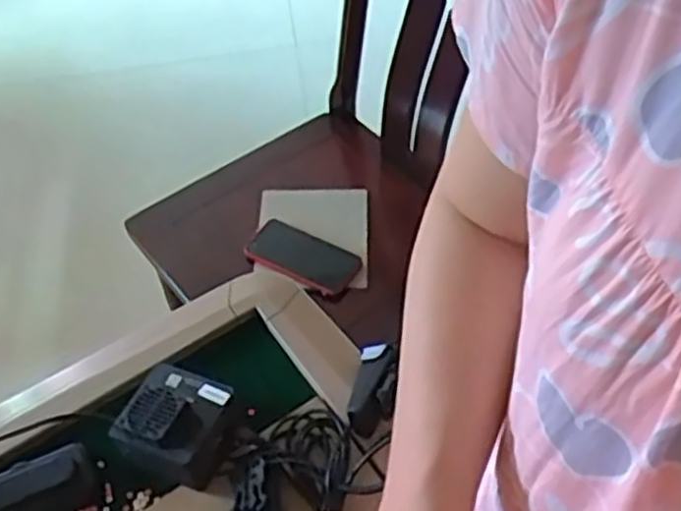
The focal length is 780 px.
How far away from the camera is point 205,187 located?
3.958 ft

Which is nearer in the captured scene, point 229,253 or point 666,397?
point 666,397

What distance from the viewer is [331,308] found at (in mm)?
1091

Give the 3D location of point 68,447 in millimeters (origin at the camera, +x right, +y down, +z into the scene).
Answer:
(-216, 152, 621)

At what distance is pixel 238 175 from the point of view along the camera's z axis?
1.228 meters

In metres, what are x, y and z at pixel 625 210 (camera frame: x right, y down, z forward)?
(0.103, -0.016, 0.279)

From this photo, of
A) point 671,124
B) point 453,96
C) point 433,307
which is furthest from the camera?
point 453,96

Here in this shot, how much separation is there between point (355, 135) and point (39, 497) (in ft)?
2.775

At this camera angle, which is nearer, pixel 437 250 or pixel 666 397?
pixel 666 397

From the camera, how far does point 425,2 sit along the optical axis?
1.037 meters

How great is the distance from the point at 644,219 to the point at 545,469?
139 millimetres

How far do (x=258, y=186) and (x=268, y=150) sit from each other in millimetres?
66

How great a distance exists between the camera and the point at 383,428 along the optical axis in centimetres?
60.7

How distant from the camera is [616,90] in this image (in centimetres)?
27.7

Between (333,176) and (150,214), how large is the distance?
296 millimetres

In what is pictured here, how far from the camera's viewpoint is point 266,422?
634mm

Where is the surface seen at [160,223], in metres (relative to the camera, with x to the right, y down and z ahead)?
(-0.271, -0.048, 1.177)

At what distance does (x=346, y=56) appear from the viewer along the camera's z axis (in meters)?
1.259

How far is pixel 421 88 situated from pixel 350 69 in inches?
7.71

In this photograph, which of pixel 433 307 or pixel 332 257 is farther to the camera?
pixel 332 257

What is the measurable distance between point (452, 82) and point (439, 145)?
0.108 metres

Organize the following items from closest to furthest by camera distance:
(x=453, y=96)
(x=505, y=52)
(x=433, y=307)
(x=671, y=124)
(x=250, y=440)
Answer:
(x=671, y=124) → (x=505, y=52) → (x=433, y=307) → (x=250, y=440) → (x=453, y=96)

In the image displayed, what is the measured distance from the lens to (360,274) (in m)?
1.124
